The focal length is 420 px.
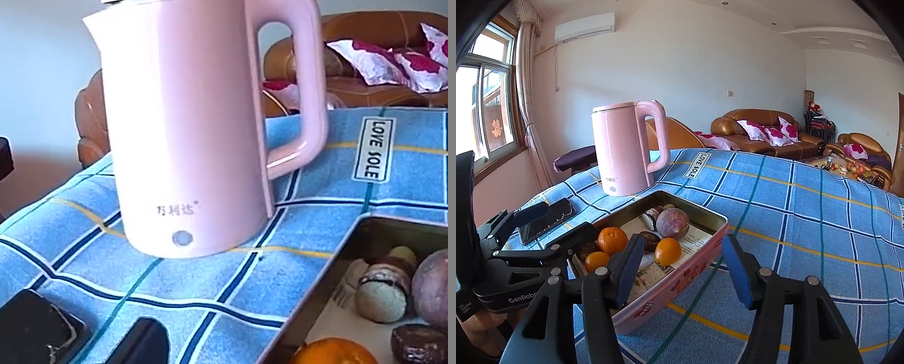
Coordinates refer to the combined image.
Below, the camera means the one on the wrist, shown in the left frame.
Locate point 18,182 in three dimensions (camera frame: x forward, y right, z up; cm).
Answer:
(204.9, -110.9, 1.4)

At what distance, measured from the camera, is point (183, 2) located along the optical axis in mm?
277

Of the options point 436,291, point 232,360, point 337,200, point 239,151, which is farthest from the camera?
point 337,200

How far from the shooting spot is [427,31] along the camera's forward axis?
9.085ft

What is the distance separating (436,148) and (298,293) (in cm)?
22.8

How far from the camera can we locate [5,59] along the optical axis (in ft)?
6.058

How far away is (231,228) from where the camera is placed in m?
0.342

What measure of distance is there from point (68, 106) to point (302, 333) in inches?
83.80

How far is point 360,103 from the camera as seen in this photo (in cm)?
191.2

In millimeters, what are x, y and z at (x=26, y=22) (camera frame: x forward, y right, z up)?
(1848, -1040, 796)

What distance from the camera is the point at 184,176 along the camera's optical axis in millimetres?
321

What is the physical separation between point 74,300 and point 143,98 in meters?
0.159

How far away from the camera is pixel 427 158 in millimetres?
380

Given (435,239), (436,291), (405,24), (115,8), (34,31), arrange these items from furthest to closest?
(405,24), (34,31), (115,8), (435,239), (436,291)

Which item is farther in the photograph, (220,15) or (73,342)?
(220,15)

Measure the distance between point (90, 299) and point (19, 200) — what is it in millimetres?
2039

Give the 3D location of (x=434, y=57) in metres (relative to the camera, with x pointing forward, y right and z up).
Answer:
(2.621, 1.459, 0.926)

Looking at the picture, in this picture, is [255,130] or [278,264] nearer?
[278,264]

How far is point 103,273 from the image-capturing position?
326 mm

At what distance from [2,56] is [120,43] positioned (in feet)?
6.382

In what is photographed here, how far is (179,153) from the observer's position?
1.038ft

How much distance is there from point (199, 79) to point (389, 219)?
168 millimetres

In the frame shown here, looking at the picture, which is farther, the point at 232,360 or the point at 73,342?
the point at 73,342
